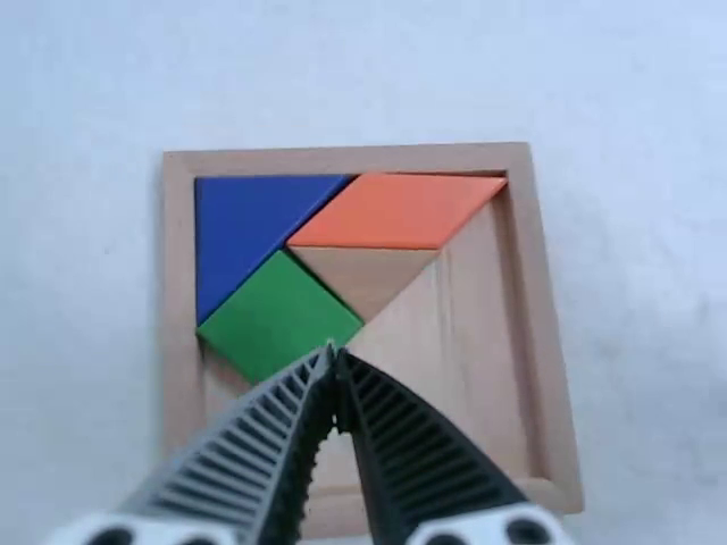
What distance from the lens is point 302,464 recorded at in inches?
3.89

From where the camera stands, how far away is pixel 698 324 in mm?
158

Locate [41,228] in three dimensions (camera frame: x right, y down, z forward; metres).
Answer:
(-0.091, -0.011, 0.153)

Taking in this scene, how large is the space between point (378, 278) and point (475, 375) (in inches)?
1.55

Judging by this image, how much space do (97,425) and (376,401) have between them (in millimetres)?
91

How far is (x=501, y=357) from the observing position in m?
0.150

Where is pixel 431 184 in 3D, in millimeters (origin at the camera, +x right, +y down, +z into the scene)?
(24, -25, 156)

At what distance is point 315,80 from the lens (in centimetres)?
16.1

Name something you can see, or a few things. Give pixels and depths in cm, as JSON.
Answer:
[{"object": "orange parallelogram", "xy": [398, 210], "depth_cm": 15.5}, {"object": "square wooden tray", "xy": [545, 341], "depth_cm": 15.2}, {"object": "blue triangle", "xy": [244, 221], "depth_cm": 15.2}, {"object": "green square", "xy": [278, 318], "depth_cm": 14.8}]

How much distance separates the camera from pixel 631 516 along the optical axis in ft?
0.498

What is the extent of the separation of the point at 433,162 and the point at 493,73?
1.35 inches

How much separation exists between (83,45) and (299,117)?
0.224 feet

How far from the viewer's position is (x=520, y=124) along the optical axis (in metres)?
0.160

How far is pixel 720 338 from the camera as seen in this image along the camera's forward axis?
0.158 metres

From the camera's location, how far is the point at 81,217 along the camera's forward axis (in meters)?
0.154
